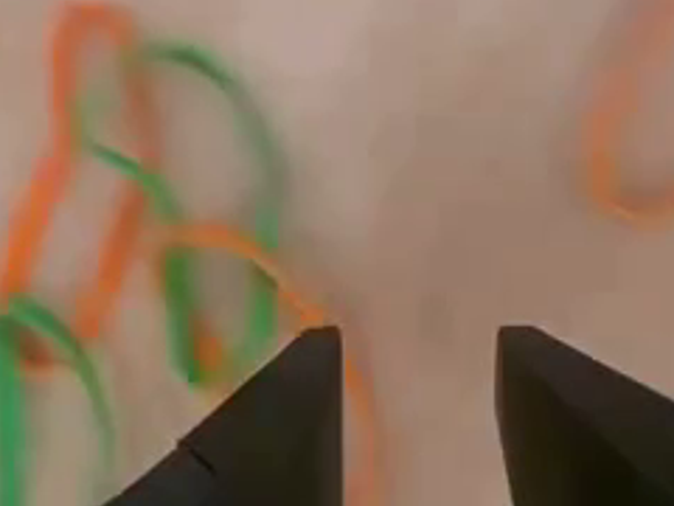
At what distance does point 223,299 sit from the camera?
0.192 meters

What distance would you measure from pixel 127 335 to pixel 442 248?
0.227 ft

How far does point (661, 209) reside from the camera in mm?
183

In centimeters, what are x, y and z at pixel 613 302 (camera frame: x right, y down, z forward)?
(5.6, 1.0, 18.6)

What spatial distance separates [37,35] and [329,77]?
0.062 meters

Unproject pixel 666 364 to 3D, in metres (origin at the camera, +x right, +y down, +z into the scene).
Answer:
(0.067, 0.023, 0.187)

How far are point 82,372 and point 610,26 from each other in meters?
0.131

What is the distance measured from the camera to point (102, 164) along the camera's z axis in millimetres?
191

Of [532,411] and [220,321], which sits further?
[220,321]

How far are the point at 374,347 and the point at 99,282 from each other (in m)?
0.060

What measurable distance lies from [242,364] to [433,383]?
4.0 cm

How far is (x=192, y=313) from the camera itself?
193 mm

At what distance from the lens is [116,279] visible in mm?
194

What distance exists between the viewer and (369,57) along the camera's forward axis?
0.604ft

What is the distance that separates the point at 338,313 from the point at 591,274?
0.052 metres

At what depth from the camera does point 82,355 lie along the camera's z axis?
19.6 cm

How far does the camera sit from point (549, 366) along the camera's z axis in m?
0.090

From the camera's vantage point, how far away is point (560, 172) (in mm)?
184

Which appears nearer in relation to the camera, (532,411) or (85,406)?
(532,411)

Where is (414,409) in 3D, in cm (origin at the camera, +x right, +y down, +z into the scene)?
(1.6, 3.3, 19.3)

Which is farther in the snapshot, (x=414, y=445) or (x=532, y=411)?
(x=414, y=445)
